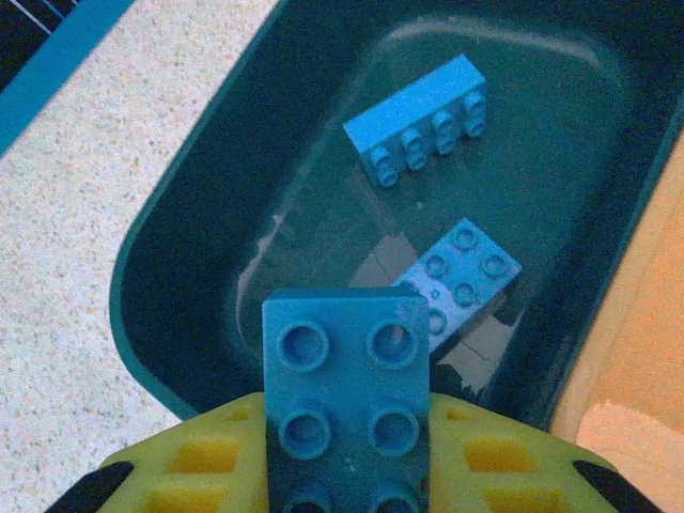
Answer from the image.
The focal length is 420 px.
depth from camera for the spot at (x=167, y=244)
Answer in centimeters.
17.7
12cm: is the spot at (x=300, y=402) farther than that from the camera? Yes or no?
No
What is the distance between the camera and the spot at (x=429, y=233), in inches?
7.8
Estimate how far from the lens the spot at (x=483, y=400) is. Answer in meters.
0.165
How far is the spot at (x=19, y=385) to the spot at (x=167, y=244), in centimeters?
15.4
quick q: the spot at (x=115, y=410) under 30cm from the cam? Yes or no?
Yes
